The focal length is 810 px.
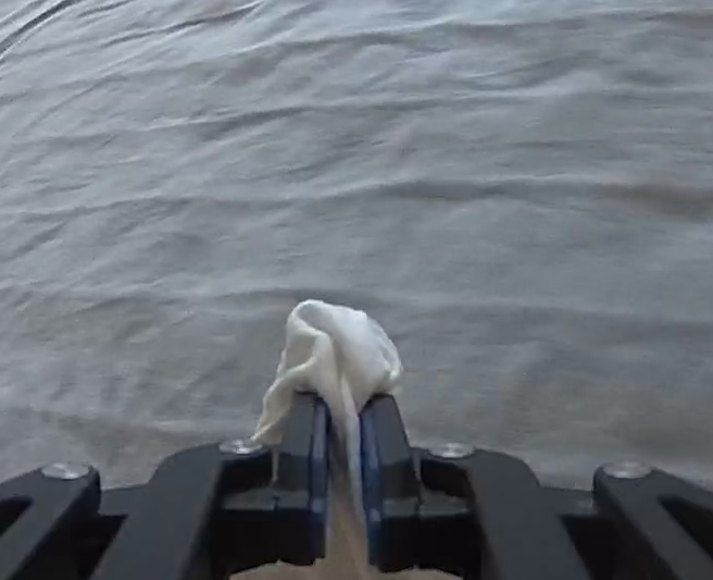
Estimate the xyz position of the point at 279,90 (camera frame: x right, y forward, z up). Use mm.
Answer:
(-40, 409, 103)

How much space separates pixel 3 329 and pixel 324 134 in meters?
0.177

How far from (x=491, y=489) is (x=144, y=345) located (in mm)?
243

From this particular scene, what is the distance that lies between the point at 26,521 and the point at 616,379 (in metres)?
0.191

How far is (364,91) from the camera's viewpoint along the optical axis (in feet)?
1.243

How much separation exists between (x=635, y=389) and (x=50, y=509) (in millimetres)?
187

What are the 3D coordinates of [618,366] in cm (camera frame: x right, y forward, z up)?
(7.9, 23.4, -2.4)

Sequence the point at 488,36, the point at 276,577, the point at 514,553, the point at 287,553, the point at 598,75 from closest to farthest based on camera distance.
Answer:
the point at 514,553 < the point at 287,553 < the point at 276,577 < the point at 598,75 < the point at 488,36

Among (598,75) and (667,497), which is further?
(598,75)

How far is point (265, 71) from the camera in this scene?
42.9 cm

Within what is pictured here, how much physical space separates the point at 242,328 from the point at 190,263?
5.2 centimetres

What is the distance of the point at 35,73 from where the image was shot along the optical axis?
0.550m

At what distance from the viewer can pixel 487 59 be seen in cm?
36.6

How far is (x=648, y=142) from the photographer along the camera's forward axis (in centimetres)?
29.3

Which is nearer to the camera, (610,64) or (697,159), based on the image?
(697,159)

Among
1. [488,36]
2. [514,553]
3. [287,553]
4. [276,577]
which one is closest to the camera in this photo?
[514,553]

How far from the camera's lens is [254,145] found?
0.384m

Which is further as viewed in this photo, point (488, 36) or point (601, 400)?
point (488, 36)

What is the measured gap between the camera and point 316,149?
362 mm

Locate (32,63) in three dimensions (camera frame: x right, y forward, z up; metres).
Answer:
(-0.248, 0.565, 0.169)

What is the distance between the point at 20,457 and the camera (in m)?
0.293

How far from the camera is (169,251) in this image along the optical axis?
0.349 m

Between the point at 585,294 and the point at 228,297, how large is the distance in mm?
136
